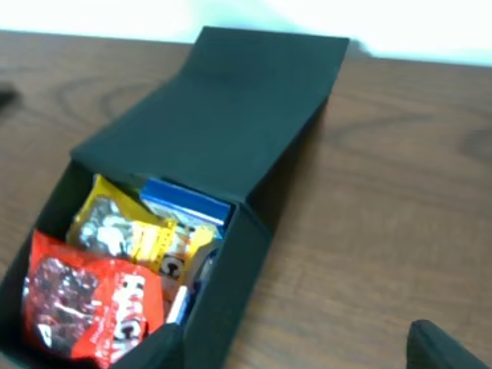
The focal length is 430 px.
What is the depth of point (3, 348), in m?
0.36
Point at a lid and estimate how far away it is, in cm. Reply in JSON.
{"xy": [204, 134], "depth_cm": 42.1}
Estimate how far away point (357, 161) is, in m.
0.42
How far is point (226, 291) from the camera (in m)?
0.36
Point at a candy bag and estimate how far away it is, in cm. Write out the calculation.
Pixel: (92, 294)
Edge pixels: (71, 358), (105, 258)
Span in pixels = √((105 − 71)² + (358 − 258)²) = 106 px
Actual span ≈ 8.4 cm
Distance = focal length × actual span / span in pixels = 430 × 8.4 / 106 = 34.1 cm
